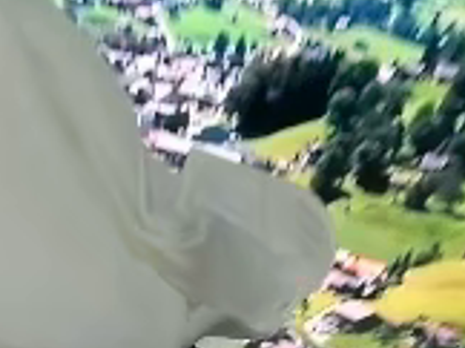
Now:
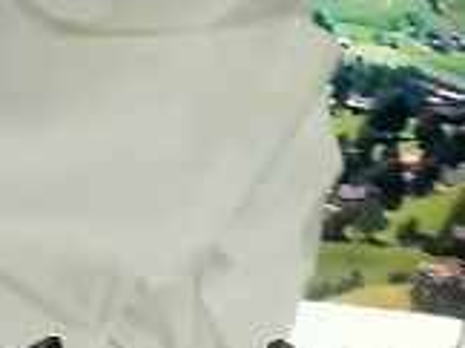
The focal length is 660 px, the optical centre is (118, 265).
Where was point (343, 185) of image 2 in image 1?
[426, 154]
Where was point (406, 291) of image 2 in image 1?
out of view
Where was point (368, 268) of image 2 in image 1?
[447, 242]
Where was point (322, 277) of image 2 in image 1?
[403, 247]
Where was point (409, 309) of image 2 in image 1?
out of view
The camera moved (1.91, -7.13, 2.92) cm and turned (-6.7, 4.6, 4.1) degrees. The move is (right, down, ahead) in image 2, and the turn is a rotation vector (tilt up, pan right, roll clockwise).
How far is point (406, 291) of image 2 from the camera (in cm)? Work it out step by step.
Match in image 1: out of view, so can't triangulate
Depth by eye ≈ 35.7 cm
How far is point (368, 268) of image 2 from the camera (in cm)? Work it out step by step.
Match in image 1: (447, 242)
Lens distortion: small
With the camera's turn undone = (447, 242) rotated by (6.7, -4.6, -4.1) degrees = (382, 145)
Disparity in y = 145 − 268 = -123 px
Pixels from centre = 145 − 265 = -120 px
Depth = (focal length × move down − pixels from centre × move ahead) / disparity = (660 × (-7.13) − (-120) × 2.92) / (-123) = (-4705.8 − (-350.4)) / (-123) = -4355.4 / (-123) = 35.4 cm
